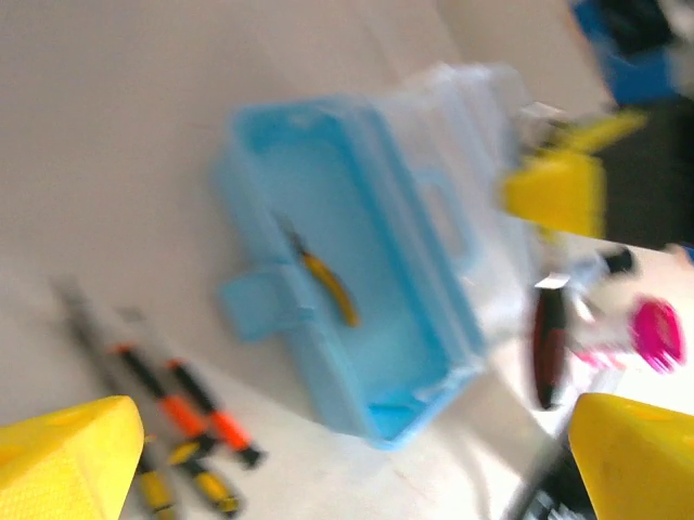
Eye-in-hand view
Operator: side-to-side offset of the dark red handle at pixel [551, 346] from fingertips
Round it. Write numbers in words.
Robot: nine centimetres to the right
Operator: Estimate how much forward motion is left before the fingertips draw level with the dark red handle at pixel [551, 346]. Round it. Write numbers in words.
Robot: nine centimetres
